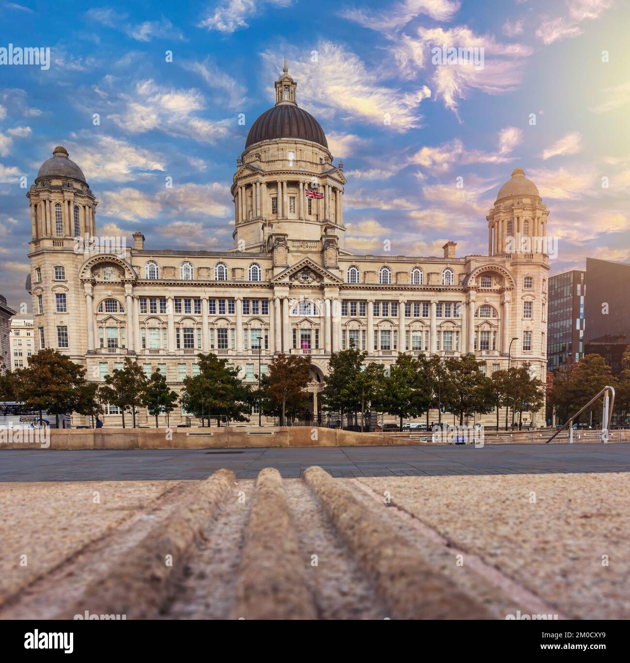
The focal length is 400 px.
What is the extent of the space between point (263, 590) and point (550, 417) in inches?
3529

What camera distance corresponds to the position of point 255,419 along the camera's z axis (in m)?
55.9

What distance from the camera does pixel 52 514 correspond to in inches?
254

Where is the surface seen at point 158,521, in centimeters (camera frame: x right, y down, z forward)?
(-236, 287, 600)

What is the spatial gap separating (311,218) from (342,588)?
7345 centimetres

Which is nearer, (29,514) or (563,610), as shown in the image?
(563,610)

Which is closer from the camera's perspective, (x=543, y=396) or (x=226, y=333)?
(x=543, y=396)

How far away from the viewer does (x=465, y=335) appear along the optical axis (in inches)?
2447

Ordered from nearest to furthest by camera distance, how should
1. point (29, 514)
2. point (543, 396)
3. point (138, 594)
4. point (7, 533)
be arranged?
point (138, 594), point (7, 533), point (29, 514), point (543, 396)

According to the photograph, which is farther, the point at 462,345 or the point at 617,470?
the point at 462,345

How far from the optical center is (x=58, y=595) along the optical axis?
12.2ft

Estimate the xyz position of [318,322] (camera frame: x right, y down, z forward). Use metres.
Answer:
(0.47, -1.40, 58.97)

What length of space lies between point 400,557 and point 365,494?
4.43 meters

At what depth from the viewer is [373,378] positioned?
41000mm

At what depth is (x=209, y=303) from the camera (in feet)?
192

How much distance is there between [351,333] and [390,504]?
54.0 meters

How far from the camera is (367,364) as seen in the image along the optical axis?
190 ft

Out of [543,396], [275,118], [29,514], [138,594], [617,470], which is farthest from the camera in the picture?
[275,118]

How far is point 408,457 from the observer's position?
15.9 meters

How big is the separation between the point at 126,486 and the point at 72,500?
1469mm

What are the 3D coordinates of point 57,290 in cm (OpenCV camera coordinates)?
(-3595, -572, 5538)

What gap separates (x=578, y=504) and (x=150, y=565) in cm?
682

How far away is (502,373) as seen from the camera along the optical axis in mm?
44000
